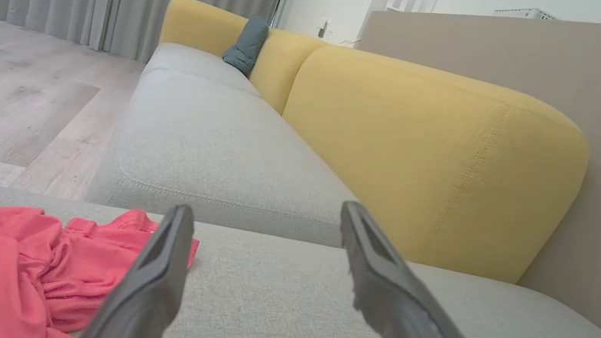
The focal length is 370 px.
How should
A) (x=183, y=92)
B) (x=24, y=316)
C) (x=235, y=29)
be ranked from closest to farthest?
(x=24, y=316) < (x=183, y=92) < (x=235, y=29)

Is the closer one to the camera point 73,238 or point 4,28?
point 73,238

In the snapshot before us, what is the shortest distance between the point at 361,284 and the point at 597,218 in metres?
0.90

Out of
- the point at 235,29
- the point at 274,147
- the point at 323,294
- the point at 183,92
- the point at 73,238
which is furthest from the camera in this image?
the point at 235,29

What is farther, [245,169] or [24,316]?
[245,169]

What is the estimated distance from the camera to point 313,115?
4.503ft

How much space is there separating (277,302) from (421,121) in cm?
60.1

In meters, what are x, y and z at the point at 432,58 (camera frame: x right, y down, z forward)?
(0.462, -0.389, 1.379)

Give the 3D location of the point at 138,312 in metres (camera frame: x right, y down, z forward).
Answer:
(-0.031, 0.027, 0.068)

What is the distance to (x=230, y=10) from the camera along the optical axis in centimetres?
350.9

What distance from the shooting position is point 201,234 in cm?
43.6

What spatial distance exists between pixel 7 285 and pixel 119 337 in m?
0.22

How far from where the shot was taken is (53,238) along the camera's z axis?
0.27 meters

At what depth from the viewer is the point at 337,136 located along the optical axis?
115.9 cm

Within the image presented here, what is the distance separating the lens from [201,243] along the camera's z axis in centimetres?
41.5

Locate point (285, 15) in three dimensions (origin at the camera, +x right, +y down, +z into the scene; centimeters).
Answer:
(-13.3, -131.9, 326.4)

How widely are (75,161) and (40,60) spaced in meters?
1.53

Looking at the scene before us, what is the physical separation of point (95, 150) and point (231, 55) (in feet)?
4.24

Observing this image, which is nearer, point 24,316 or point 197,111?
point 24,316

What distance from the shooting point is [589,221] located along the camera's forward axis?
788mm

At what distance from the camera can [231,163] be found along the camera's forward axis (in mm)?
723

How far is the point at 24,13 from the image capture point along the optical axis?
2.98 m

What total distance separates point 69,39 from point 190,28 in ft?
4.50
